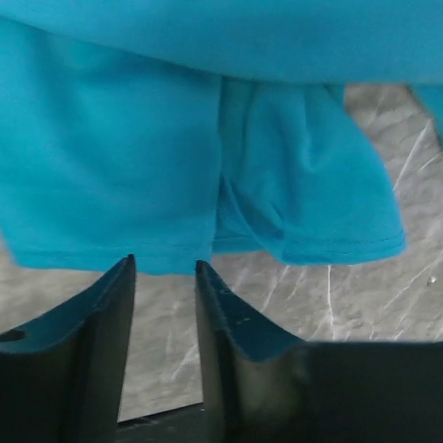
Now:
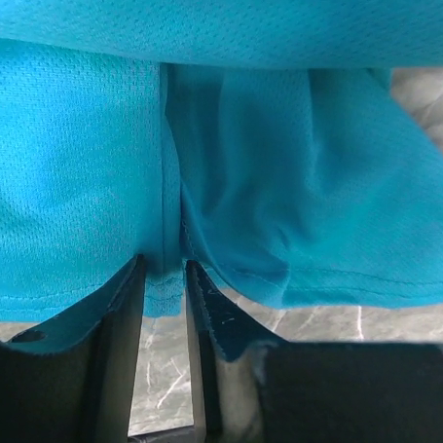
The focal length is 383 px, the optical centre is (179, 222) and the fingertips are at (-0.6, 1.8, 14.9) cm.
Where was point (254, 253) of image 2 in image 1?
[262, 222]
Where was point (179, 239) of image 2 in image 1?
[217, 203]
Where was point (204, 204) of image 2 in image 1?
[235, 180]
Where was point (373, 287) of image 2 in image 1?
[340, 249]
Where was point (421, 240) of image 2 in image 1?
[368, 210]
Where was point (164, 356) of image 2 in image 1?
[184, 324]
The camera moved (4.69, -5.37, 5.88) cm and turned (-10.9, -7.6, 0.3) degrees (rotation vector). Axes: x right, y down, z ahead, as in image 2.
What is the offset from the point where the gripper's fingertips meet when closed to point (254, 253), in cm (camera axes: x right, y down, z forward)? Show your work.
Match in image 1: (262, 222)
Lens distortion: small
Without the rotation = (262, 222) rotated by (10.9, 7.6, -0.3) degrees = (319, 146)
Parallax in y = 146 − 253 = -107 px
Pixels from centre = 146 − 222 = -76 px
Depth = (focal length × move down − pixels from centre × move ahead) / parallax = (383 × (-5.37) − (-76) × 5.88) / (-107) = (-2056.71 − (-446.88)) / (-107) = -1609.83 / (-107) = 15.0 cm
Right of the camera = (x − centre x) × depth / focal length = (254 − 179) × 15.0 / 383 = 2.9 cm
Down from the camera = (y − centre y) × depth / focal length = (253 − 222) × 15.0 / 383 = 1.2 cm
Offset = (right, down, depth) − fingertips = (2.9, 1.2, 15.0) − (-0.6, 1.8, 14.9) = (3.5, -0.6, 0.1) cm
If I closed now, would that point be between the fingertips? maybe
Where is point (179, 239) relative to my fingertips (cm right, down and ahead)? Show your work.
Match in image 1: (217, 203)
Lens distortion: small
Without the rotation = (217, 203) rotated by (10.9, 7.6, -0.3) degrees = (271, 127)
Parallax in y = 127 − 239 = -112 px
Pixels from centre = 127 − 222 = -95 px
Depth = (focal length × move down − pixels from centre × move ahead) / parallax = (383 × (-5.37) − (-95) × 5.88) / (-112) = (-2056.71 − (-558.6)) / (-112) = -1498.11 / (-112) = 13.4 cm
Right of the camera = (x − centre x) × depth / focal length = (179 − 179) × 13.4 / 383 = 0.0 cm
Down from the camera = (y − centre y) × depth / focal length = (239 − 222) × 13.4 / 383 = 0.6 cm
Offset = (right, down, depth) − fingertips = (0.0, 0.6, 13.4) − (-0.6, 1.8, 14.9) = (0.6, -1.2, -1.5) cm
If I closed now, would that point be between the fingertips? no
